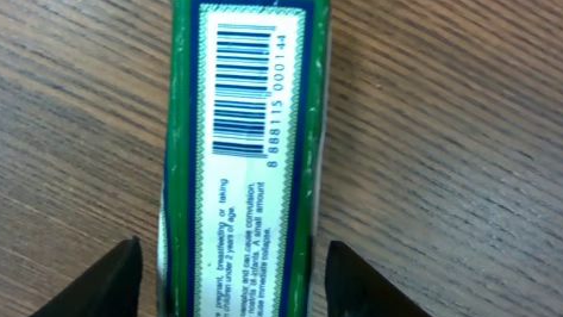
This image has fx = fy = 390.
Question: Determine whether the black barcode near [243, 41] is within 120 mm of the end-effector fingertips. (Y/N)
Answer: Y

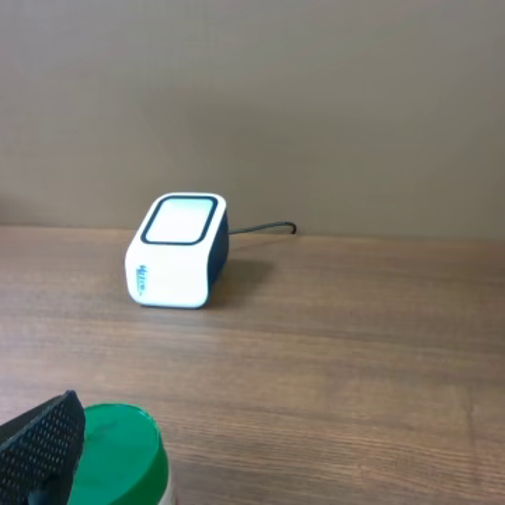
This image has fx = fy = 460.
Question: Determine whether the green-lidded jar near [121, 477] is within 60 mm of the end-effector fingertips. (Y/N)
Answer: N

